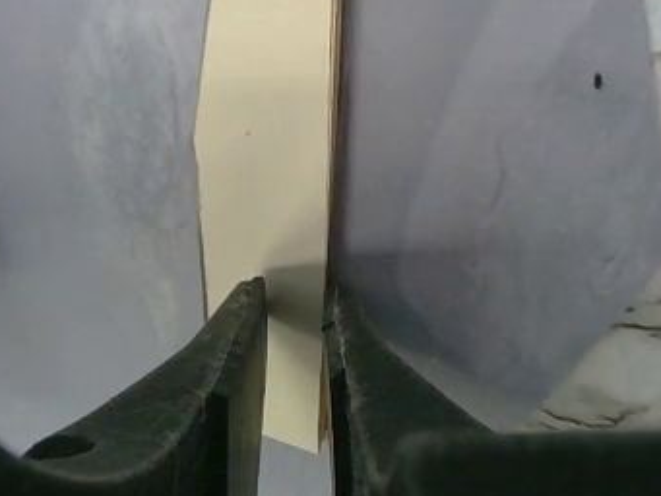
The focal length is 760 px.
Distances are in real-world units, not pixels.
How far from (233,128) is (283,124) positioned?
1.1 centimetres

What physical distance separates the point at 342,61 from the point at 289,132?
0.65 inches

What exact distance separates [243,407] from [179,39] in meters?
0.07

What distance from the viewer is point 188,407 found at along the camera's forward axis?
0.09m

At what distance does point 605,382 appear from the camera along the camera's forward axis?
137 millimetres

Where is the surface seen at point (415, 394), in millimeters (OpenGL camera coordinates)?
(10, -17, -92)

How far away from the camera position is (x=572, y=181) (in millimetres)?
125

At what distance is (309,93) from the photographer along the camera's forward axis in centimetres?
13.6

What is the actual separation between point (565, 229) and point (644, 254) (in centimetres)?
1.3

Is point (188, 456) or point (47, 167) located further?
point (47, 167)

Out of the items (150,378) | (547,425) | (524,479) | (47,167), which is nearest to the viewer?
(524,479)

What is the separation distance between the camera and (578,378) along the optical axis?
0.454 ft

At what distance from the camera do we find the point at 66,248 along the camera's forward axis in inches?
6.96

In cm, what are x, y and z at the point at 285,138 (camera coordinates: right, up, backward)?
(-0.8, 2.0, -14.1)

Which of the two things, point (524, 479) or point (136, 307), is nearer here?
point (524, 479)

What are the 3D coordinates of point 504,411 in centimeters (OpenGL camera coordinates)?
(3.3, -3.1, -14.6)

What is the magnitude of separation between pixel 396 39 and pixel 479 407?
0.07 metres

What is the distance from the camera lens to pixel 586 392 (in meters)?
0.14

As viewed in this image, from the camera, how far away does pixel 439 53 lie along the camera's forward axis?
12.6 cm

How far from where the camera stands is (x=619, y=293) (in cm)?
13.0

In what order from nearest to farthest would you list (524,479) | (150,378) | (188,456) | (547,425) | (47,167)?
1. (524,479)
2. (188,456)
3. (150,378)
4. (547,425)
5. (47,167)

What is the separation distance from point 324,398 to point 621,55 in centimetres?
9.1

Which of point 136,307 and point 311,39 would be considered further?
point 136,307
